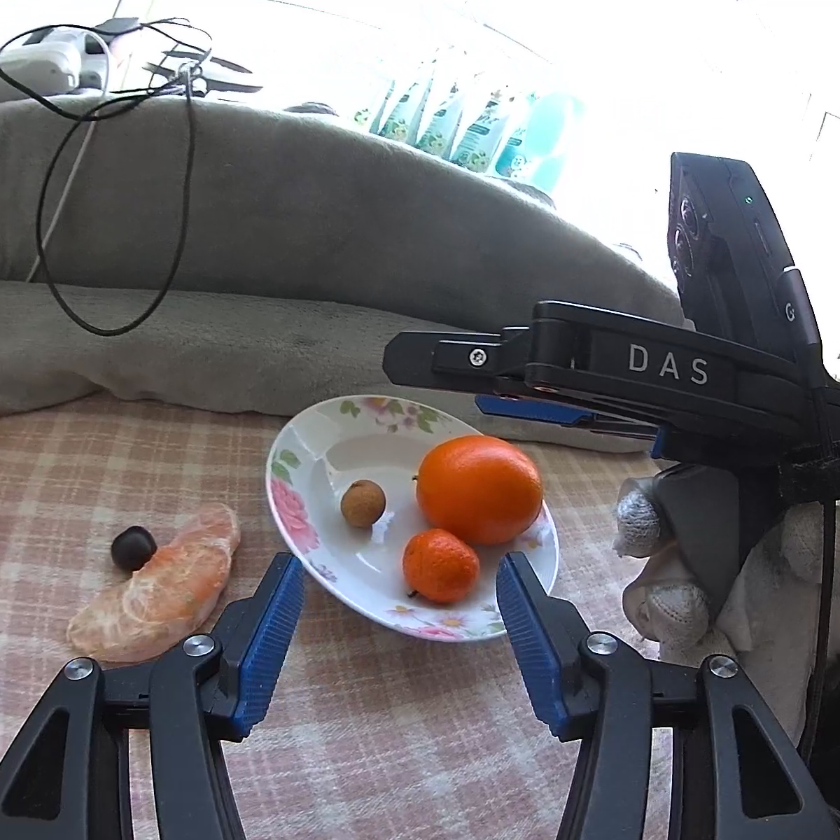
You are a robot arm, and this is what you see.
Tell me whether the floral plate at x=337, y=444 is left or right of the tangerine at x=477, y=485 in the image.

Left.

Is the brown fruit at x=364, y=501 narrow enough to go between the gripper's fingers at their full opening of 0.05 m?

Yes.

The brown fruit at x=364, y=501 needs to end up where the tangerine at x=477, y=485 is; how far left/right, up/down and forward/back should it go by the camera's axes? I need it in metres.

Right: 0.06 m, up: 0.01 m, back: 0.01 m.

